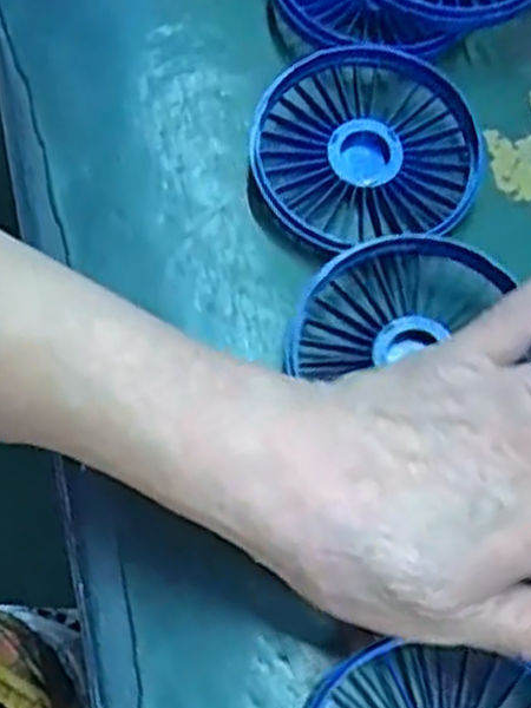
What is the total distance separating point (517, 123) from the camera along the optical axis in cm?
39.0

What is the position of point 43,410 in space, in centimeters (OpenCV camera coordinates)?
(-6.3, 1.6, 25.4)

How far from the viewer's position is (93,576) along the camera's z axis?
0.970 ft

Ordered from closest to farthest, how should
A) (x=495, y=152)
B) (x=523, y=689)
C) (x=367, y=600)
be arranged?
(x=367, y=600) < (x=523, y=689) < (x=495, y=152)

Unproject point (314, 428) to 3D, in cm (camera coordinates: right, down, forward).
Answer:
(1.3, 2.1, 25.1)

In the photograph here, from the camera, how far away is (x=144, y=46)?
40.1 cm

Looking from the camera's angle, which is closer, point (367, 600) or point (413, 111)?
point (367, 600)

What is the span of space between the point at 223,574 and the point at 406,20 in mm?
250

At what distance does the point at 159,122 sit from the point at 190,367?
0.16 meters

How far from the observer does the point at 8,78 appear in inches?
15.25

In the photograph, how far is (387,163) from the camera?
366 mm

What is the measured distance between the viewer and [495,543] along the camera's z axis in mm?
243

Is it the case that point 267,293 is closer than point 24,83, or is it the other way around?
point 267,293

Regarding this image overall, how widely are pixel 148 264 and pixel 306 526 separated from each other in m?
0.14

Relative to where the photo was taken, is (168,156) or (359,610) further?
(168,156)

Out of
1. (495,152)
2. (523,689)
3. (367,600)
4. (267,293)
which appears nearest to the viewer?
(367,600)

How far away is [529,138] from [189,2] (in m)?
0.16

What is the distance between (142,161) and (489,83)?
15.0 centimetres

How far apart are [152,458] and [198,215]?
0.14m

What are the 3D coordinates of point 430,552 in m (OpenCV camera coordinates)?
(0.043, 0.053, 0.240)

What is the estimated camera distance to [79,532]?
30.1cm

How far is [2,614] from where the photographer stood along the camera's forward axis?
46.8 cm

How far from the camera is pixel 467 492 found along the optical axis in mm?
248
